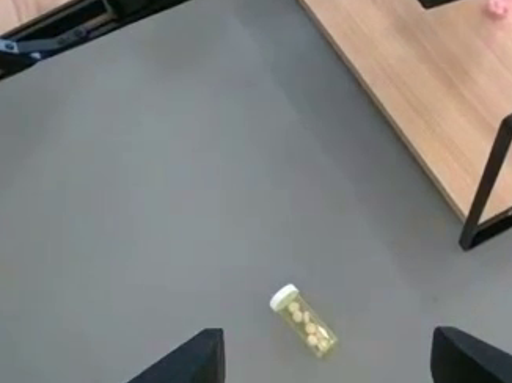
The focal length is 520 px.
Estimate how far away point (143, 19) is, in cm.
59.6
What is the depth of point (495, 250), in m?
0.433
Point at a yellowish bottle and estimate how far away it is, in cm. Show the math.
Position in the image: (289, 305)
Edges: (278, 291), (331, 349)
Apparent span = √((331 - 278)² + (349 - 291)²) = 79 px
Actual span ≈ 6.5 cm
Depth = focal length · actual span / apparent span = 520 · 6.5 / 79 = 42.8 cm
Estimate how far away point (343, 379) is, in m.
0.416
